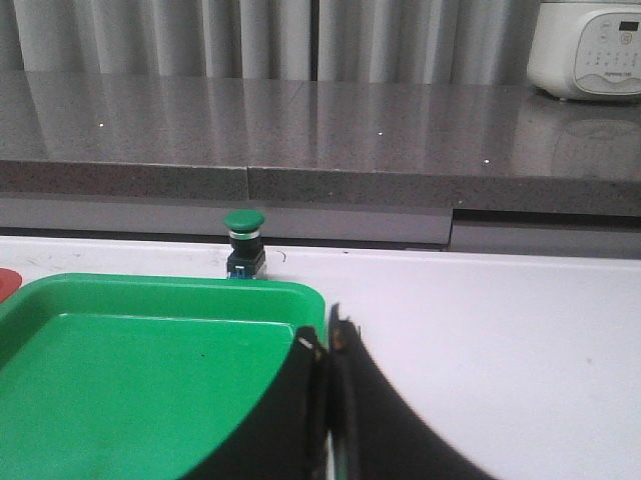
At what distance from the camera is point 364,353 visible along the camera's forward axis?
3.80 inches

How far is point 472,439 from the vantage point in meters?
0.321

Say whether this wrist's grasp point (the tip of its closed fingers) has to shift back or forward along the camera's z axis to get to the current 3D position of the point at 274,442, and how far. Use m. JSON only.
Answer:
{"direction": "back", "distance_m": 0.048}

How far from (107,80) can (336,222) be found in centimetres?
73.0

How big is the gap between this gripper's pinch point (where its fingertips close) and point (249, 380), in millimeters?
266

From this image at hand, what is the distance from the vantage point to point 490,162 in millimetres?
553

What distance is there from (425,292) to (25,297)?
35.2 cm

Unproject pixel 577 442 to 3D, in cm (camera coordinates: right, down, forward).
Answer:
(16.7, 13.8, 32.0)

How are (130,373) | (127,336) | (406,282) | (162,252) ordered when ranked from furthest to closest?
1. (162,252)
2. (406,282)
3. (127,336)
4. (130,373)

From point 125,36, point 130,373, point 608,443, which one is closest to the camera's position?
point 608,443

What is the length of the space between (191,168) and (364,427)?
1.587 feet

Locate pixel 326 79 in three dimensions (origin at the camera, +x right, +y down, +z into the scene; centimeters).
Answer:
(1.9, -33.7, 111.8)

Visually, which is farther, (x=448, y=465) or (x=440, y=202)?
(x=440, y=202)

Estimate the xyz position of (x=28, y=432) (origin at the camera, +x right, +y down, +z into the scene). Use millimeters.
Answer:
(-184, 130, 317)

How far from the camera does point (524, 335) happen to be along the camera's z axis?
421 mm

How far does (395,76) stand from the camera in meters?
1.119

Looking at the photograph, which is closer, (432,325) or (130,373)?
(130,373)

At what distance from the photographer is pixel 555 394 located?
0.358m

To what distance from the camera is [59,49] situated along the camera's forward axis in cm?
113.8

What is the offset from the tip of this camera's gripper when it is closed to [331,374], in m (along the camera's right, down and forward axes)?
(0.000, -0.005, -0.025)

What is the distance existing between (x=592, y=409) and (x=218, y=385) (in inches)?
10.35

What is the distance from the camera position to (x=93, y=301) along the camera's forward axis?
1.422 feet

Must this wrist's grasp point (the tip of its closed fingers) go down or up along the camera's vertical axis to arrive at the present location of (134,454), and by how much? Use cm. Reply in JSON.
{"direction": "down", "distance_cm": 10.6}

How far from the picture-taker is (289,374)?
0.089m

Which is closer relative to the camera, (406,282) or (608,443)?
(608,443)

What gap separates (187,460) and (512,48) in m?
1.073

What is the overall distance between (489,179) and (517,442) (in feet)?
0.888
